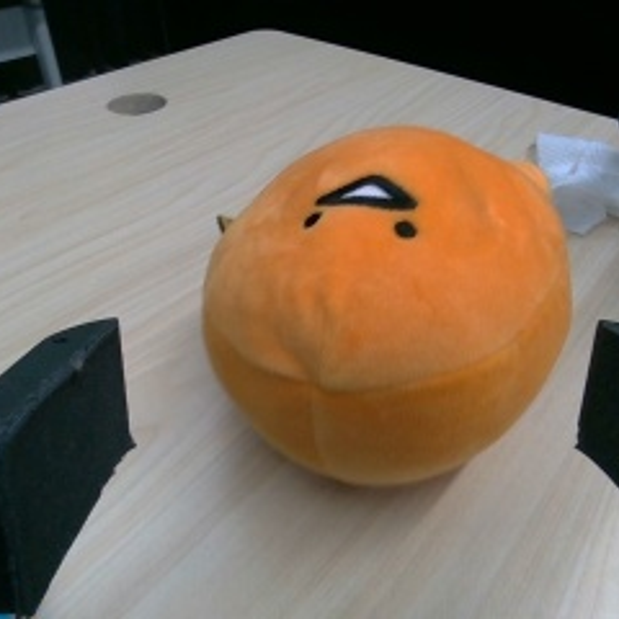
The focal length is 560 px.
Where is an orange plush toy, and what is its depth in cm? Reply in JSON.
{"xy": [385, 303], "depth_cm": 14.0}
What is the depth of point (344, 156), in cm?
17.2
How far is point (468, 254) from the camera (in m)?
0.15
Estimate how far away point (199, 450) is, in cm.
21.3
